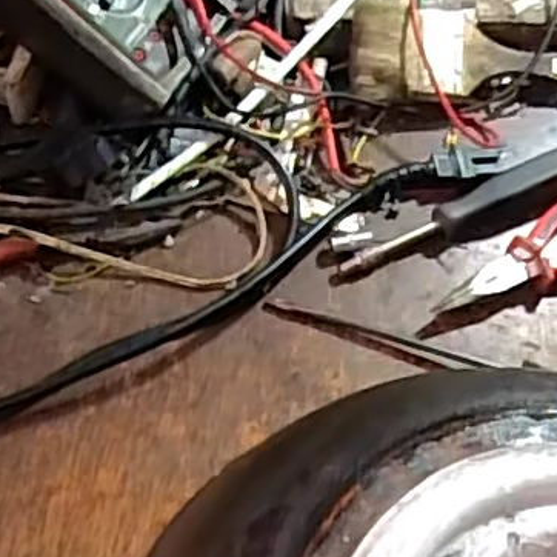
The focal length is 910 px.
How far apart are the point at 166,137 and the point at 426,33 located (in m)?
0.183

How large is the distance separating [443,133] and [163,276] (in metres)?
0.218

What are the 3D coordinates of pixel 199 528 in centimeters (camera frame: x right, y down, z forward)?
(-3.4, 10.6, 37.8)

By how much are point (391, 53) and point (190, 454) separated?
0.970 ft

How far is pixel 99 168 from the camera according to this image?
0.545 m

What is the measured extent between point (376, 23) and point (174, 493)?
0.334 meters

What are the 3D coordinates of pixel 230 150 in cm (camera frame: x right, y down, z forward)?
(-3.2, -8.0, 58.3)

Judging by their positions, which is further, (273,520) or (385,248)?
(385,248)

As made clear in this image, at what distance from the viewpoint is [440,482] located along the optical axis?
1.128ft

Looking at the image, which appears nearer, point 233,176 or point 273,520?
point 273,520

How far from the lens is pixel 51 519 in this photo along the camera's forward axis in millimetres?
456

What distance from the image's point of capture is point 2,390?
1.616 ft

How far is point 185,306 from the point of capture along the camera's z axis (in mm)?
529

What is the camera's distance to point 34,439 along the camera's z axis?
478 mm

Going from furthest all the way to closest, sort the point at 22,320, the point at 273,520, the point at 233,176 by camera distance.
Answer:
the point at 233,176 → the point at 22,320 → the point at 273,520

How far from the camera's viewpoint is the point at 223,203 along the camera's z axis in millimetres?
572

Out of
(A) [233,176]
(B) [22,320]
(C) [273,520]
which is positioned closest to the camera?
(C) [273,520]

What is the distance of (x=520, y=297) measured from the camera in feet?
1.795

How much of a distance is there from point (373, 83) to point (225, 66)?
9.6 cm

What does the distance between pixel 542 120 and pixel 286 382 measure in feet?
0.880

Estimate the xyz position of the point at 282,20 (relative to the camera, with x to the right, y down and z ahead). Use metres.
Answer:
(0.001, -0.174, 0.640)

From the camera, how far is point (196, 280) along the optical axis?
1.769 ft
